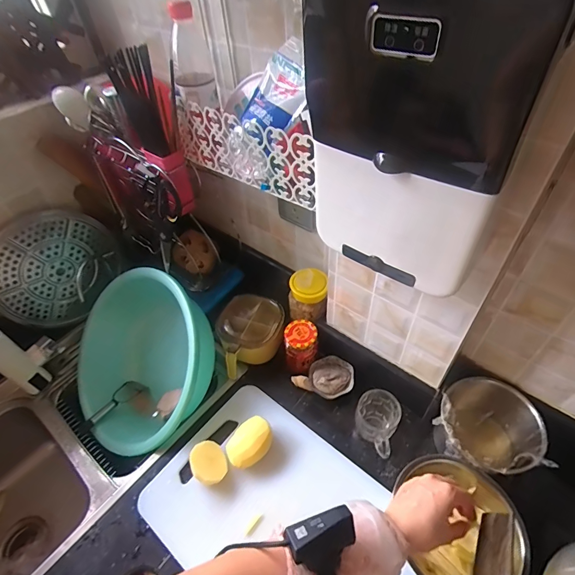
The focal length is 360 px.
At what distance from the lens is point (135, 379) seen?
2.921ft

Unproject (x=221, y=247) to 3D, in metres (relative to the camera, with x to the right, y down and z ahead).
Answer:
(-0.160, -0.097, 0.883)

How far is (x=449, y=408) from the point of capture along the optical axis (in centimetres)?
61.2

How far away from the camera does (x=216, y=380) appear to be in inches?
32.78

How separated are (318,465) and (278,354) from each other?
9.44 inches

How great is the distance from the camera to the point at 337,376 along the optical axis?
2.452 feet

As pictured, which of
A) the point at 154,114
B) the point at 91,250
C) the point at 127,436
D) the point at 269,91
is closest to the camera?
the point at 269,91

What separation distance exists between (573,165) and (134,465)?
0.832 metres

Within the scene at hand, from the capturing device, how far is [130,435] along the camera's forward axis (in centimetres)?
79.3

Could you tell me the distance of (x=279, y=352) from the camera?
31.80 inches

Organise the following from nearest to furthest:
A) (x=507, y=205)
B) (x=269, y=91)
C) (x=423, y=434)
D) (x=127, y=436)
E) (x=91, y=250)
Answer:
(x=507, y=205) < (x=269, y=91) < (x=423, y=434) < (x=127, y=436) < (x=91, y=250)

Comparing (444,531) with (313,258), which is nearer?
(444,531)

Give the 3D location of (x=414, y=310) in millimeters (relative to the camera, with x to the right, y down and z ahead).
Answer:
(195, 36, 559)

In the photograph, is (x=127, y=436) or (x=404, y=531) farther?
(x=127, y=436)

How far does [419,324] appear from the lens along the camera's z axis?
0.572 m

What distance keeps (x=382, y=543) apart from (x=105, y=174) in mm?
773

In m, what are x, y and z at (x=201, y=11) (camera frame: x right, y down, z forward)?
(-0.133, -0.428, 0.563)

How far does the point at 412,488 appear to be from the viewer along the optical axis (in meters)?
0.481

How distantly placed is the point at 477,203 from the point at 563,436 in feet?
2.580

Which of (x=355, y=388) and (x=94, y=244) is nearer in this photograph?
(x=355, y=388)

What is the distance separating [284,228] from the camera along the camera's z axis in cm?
78.5

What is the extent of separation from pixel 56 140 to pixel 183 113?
0.977 feet

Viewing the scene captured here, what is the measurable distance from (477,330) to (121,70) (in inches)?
27.47
